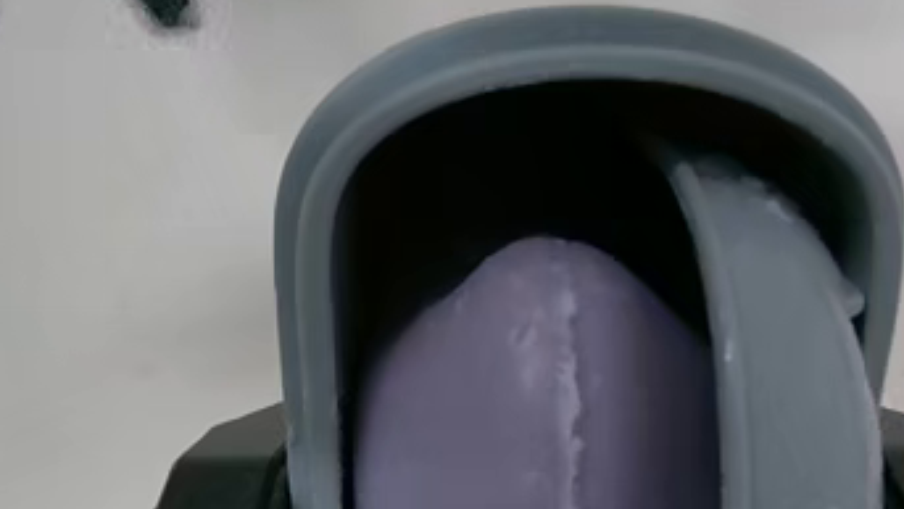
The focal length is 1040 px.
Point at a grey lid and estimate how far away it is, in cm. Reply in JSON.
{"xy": [802, 489], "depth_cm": 5.9}
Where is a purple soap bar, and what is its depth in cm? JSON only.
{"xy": [538, 418], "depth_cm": 5.9}
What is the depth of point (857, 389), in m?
0.062
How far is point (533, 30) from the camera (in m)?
0.061
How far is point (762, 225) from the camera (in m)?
0.062
